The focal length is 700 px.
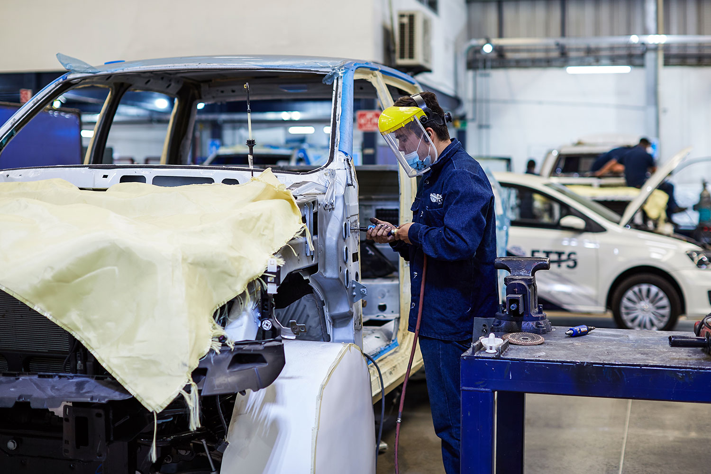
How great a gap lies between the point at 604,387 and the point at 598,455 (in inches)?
86.5

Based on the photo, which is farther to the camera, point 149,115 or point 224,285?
point 149,115

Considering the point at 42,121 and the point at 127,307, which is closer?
the point at 127,307

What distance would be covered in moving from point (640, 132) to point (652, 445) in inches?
634

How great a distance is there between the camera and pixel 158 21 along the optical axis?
10.6 m

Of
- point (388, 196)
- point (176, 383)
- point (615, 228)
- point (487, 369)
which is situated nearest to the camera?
point (176, 383)

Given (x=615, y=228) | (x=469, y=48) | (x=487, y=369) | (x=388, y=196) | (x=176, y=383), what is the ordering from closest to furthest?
(x=176, y=383) < (x=487, y=369) < (x=388, y=196) < (x=615, y=228) < (x=469, y=48)

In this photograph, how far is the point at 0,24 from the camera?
37.4 ft

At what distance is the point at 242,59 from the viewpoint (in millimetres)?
3734

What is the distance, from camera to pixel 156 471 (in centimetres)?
252

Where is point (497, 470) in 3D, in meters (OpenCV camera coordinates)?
(0.68, 1.11, 3.33)

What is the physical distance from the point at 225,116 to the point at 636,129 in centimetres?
1147

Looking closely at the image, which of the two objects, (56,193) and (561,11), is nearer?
(56,193)

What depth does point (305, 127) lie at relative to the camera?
867 inches

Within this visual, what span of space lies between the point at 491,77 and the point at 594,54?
9.01ft

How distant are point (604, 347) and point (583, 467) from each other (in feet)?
5.69

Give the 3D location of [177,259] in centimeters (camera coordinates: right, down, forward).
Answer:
(-51, 6, 199)

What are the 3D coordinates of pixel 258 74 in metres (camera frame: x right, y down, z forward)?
(-0.60, -1.01, 4.36)

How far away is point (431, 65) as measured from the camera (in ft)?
38.8

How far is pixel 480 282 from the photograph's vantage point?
10.2 feet

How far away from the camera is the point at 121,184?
283 centimetres

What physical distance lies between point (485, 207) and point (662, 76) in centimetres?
1763

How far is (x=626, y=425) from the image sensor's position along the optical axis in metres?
4.66
